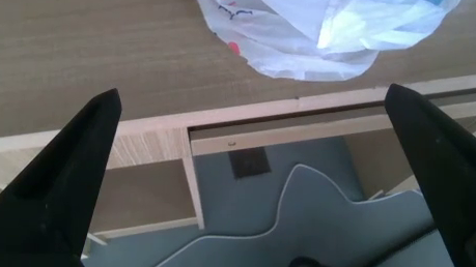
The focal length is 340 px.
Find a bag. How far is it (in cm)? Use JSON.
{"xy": [308, 27], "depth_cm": 32.0}
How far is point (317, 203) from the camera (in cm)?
100.7
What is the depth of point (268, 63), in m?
0.354
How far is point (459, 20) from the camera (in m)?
0.434
